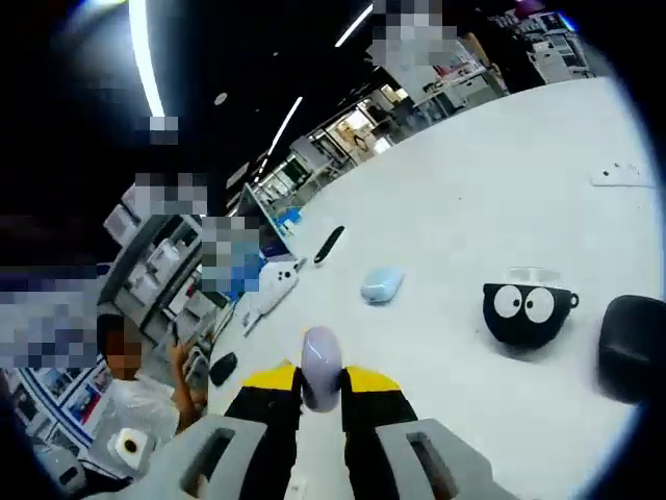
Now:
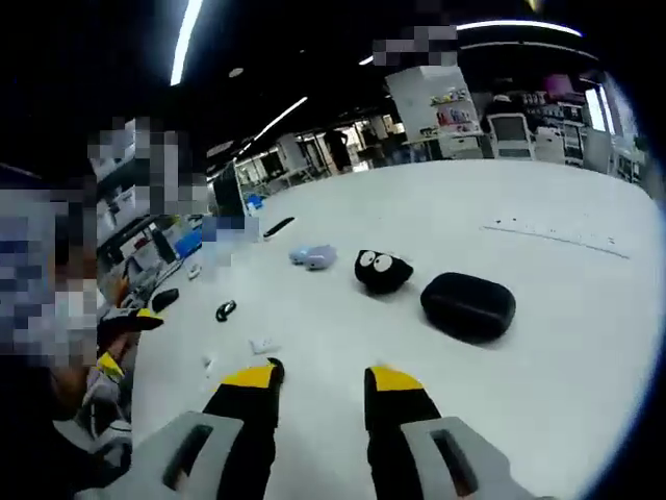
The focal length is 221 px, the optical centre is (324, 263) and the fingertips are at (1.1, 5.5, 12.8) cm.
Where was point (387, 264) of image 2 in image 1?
[547, 307]
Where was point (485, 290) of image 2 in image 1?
out of view
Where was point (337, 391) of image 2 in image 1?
out of view
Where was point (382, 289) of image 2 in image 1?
[533, 342]
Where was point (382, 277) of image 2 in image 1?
[539, 328]
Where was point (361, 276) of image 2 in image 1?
[500, 331]
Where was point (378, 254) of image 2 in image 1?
[524, 290]
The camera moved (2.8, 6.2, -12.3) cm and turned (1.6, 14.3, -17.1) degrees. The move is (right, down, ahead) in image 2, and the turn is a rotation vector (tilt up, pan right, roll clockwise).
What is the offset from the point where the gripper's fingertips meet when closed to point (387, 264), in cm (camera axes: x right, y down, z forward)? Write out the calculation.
In image 1: (547, 307)
Lens distortion: too large to triangulate
Estimated depth ~ 22.9 cm
Right of the camera ~ 6.7 cm
Down from the camera ~ 0.1 cm
From the fingertips = (right, down, depth) - fingertips = (6.7, 0.1, 22.9) - (1.1, 5.5, 12.8) = (5.6, -5.4, 10.1) cm
Is that point where the fingertips would close? no
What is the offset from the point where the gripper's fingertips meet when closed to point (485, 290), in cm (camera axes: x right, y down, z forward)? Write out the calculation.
In image 1: out of view, so can't triangulate
Estimated depth ~ 15.2 cm
Right of the camera ~ 13.8 cm
Down from the camera ~ 2.3 cm
From the fingertips = (right, down, depth) - fingertips = (13.8, 2.3, 15.2) - (1.1, 5.5, 12.8) = (12.7, -3.2, 2.4) cm
Is that point where the fingertips would close? no
